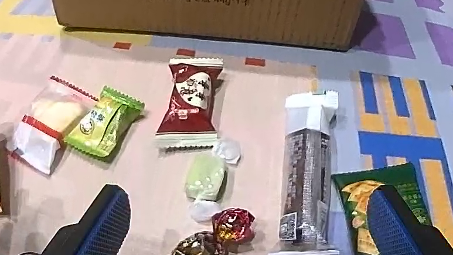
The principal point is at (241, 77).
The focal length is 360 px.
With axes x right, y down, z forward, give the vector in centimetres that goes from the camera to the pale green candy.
(-2.2, 4.3, 18.2)
